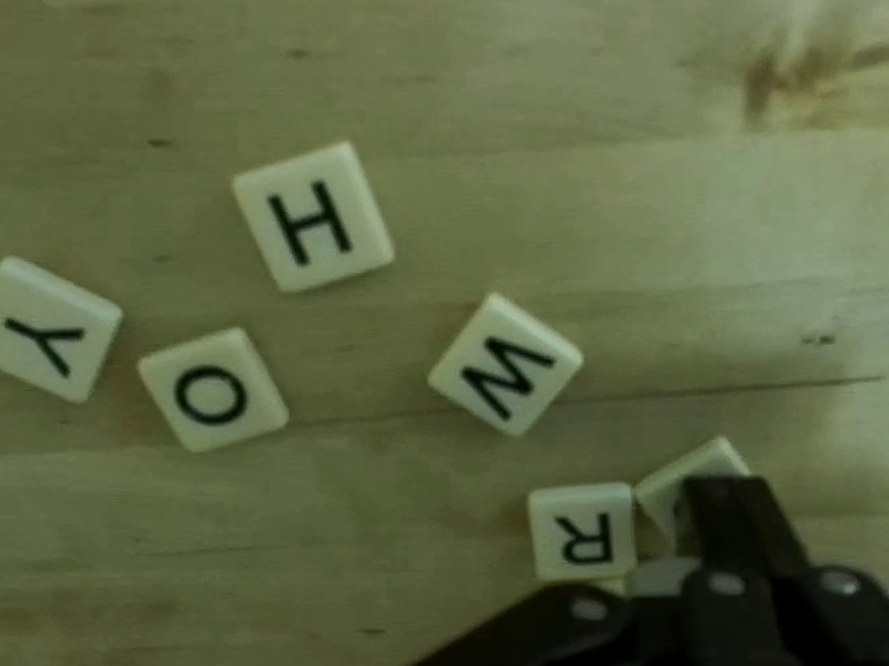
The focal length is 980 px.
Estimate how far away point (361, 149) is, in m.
0.14
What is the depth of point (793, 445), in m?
0.17
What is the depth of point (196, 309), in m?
0.16
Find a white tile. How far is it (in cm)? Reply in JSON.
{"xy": [307, 201], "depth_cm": 14.3}
